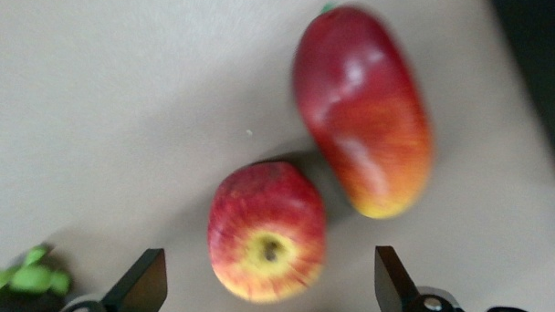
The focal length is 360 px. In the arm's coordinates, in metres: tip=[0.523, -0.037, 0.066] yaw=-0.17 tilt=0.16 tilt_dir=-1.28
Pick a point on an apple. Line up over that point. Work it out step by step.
Apple: pixel (267, 227)
Spot straight below the gripper: (272, 242)
Gap right in the image: about -0.003 m
Gap up in the image: about 0.010 m
Image right, in the arm's axes = (cos(yaw), sin(yaw)) = (cos(-0.17), sin(-0.17)) = (0.986, -0.169)
Image up, in the arm's axes = (-sin(yaw), cos(yaw)) = (0.169, 0.986)
Move = gap right * image right + gap up * image up = -0.003 * (0.986, -0.169) + 0.010 * (0.169, 0.986) = (-0.001, 0.010) m
Target = tip + move = (0.523, -0.037) + (-0.001, 0.010) = (0.522, -0.027) m
Length of the move = sqrt((-0.001)^2 + 0.010^2) = 0.010 m
Lined up before moving (within 0.02 m)? 0.010 < 0.02, so yes
